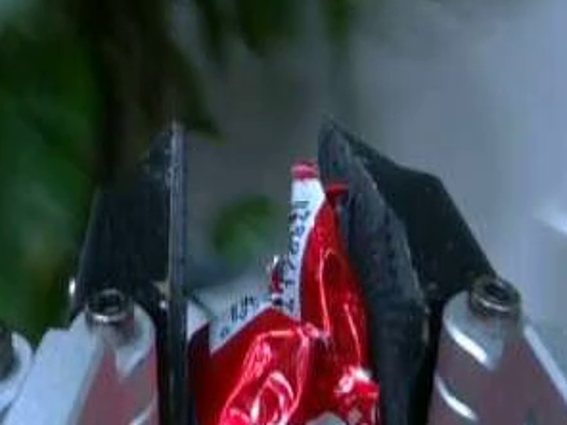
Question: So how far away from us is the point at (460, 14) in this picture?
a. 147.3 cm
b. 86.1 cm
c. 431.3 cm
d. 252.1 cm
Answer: b.

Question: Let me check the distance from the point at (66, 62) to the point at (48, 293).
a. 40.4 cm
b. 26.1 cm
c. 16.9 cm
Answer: c.

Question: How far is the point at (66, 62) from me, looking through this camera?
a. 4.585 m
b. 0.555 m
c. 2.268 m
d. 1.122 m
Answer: b.

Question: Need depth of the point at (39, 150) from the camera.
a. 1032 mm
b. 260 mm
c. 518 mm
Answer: c.

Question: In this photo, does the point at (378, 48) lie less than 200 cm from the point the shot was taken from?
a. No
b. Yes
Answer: b.

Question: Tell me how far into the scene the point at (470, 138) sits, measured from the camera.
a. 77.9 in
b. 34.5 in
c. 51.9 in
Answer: b.

